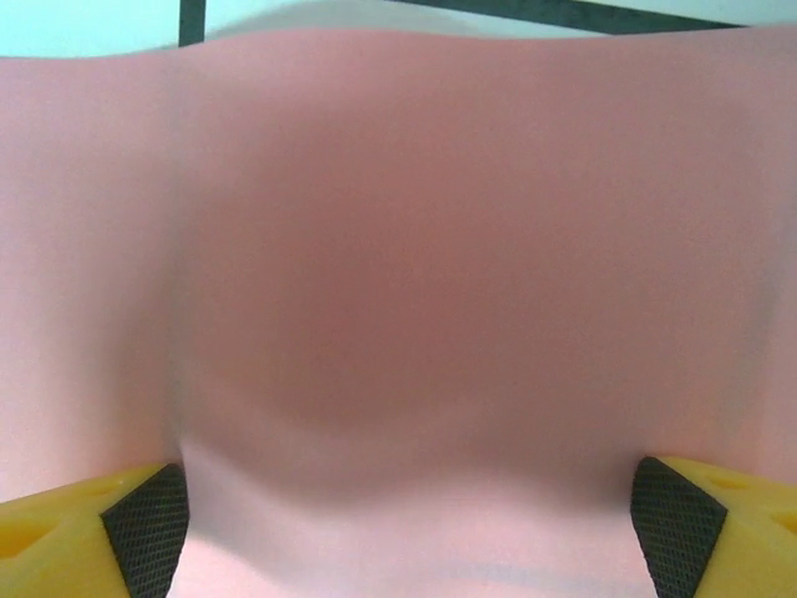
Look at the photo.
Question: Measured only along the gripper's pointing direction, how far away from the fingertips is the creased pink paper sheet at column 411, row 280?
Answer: 8 mm

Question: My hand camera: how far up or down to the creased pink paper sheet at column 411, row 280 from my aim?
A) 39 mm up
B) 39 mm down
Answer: A

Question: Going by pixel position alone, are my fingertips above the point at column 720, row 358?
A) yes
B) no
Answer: B

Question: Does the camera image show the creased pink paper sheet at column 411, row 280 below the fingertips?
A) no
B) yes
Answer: A

